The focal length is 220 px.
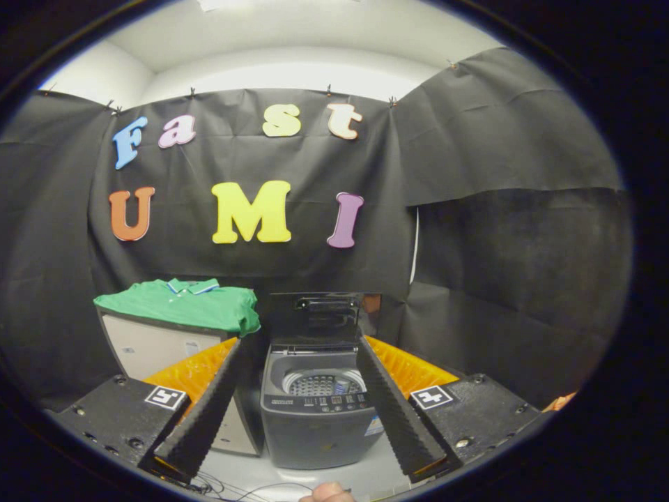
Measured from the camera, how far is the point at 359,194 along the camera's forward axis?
1.053 metres

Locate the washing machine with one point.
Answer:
[315,425]

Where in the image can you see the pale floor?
(367,473)

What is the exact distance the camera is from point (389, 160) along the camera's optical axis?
3.430 feet

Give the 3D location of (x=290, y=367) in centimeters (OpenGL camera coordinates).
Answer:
(-13.2, -44.8, -64.4)

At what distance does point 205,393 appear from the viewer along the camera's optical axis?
0.064 metres

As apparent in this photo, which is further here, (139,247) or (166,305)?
(139,247)

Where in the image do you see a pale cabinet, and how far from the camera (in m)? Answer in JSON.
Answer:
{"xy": [158, 345], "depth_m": 0.351}

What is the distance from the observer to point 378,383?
0.313ft

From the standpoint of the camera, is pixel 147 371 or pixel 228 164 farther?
pixel 228 164

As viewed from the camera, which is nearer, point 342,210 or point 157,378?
point 157,378

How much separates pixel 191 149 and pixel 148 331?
966 mm

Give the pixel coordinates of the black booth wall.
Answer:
(513, 279)

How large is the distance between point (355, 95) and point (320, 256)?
42.61 inches

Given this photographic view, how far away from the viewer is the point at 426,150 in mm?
811

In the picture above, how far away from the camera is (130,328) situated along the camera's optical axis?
334 mm

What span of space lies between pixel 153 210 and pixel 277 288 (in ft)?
2.577

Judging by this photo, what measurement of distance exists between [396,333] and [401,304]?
190 mm

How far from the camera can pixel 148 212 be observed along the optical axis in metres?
0.820

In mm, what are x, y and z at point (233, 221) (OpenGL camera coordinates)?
(-455, 158, -944)

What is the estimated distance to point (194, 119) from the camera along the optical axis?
0.787 m
